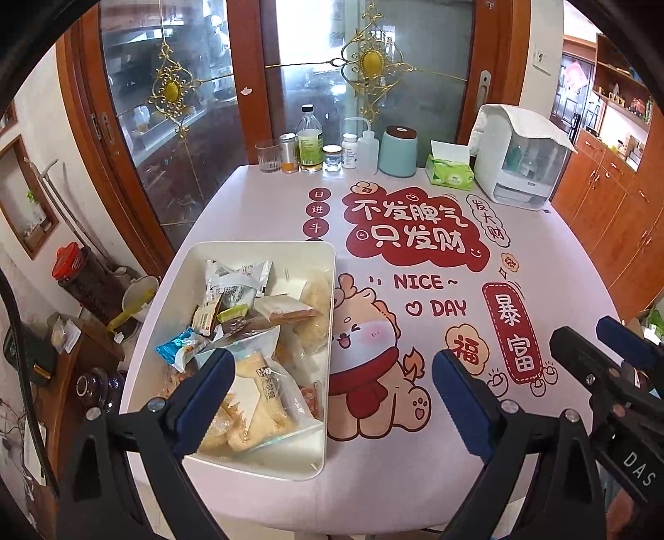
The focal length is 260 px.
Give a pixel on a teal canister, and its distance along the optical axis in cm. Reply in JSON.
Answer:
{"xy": [397, 152], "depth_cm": 61.5}

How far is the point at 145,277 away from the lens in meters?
1.159

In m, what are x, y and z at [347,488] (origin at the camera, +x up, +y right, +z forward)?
(-0.252, 0.020, 0.237)

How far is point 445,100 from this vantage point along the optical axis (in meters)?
0.571

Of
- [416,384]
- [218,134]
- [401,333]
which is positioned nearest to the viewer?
[416,384]

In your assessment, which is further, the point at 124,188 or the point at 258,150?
the point at 124,188

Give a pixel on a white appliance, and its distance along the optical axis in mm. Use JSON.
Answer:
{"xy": [519, 162], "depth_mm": 504}

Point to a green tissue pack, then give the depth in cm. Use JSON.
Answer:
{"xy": [450, 173], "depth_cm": 61.5}

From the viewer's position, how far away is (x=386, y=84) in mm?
552

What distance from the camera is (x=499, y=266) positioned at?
0.462 m

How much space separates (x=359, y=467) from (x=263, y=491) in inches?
4.94

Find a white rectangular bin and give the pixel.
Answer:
(332, 266)

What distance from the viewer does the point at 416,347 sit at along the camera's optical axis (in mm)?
359

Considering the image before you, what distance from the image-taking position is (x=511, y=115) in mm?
408

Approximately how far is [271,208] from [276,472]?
0.535m

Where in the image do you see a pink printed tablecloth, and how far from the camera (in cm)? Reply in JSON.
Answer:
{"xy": [415, 258], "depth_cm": 47.4}

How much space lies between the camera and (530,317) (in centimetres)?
37.9

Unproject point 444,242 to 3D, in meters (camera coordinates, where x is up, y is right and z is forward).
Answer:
(0.083, 0.243, 0.502)

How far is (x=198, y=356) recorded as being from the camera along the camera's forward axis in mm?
298

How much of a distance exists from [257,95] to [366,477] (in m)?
0.880

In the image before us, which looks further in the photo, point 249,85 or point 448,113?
point 448,113

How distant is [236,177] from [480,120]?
2.480 feet
